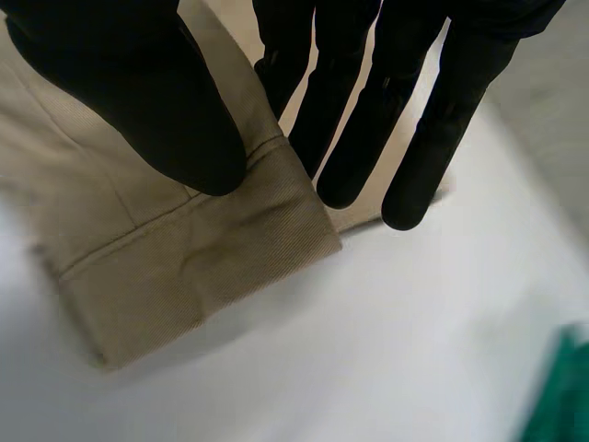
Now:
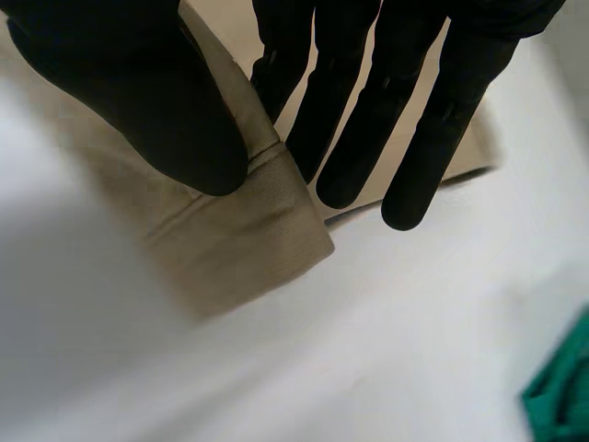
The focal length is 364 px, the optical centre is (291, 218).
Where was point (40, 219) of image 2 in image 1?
out of view
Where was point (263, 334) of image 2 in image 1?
[188, 422]
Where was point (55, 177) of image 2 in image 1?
out of view
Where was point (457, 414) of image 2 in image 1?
out of view
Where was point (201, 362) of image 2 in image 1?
out of view
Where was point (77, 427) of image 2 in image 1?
out of view
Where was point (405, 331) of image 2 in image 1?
[367, 391]
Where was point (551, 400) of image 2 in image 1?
out of view
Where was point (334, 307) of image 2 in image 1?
[278, 373]
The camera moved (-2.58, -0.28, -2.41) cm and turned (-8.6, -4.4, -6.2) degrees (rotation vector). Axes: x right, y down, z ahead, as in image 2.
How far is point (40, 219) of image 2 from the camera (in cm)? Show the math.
In image 1: out of view, so can't triangulate
Estimated depth ≈ 16.0 cm
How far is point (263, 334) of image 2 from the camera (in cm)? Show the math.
In image 1: (188, 422)
Lens distortion: small
Without the rotation = (188, 422) rotated by (8.6, 4.4, 6.2) degrees = (207, 343)
Shift in x = 207 − 263 = -56 px
Pixels from centre = 207 − 291 = -84 px
Depth = (focal length × move right − pixels from centre × move ahead) ÷ shift = (364 × (-2.58) − (-84) × (-2.41)) ÷ (-56) = (-939.12 − 202.44) ÷ (-56) = -1141.56 ÷ (-56) = 20.4 cm
